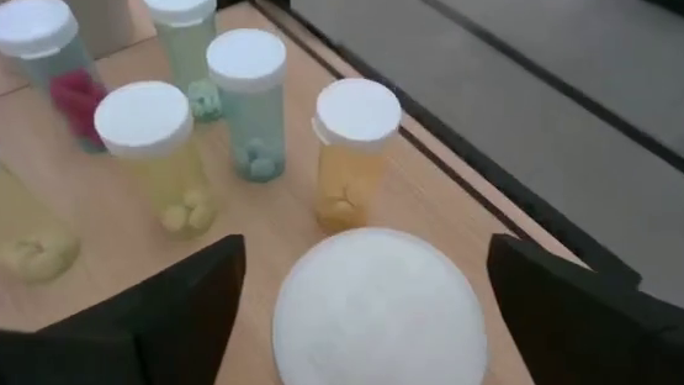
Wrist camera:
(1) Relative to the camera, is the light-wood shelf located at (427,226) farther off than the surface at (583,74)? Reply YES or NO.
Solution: NO
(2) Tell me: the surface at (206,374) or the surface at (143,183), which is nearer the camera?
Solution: surface at (206,374)
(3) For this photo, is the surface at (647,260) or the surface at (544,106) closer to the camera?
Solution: surface at (647,260)
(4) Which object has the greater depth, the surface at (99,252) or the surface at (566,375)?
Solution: surface at (99,252)
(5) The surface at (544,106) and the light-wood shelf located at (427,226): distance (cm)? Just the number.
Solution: 157.0
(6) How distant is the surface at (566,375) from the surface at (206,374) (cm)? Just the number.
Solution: 7.1
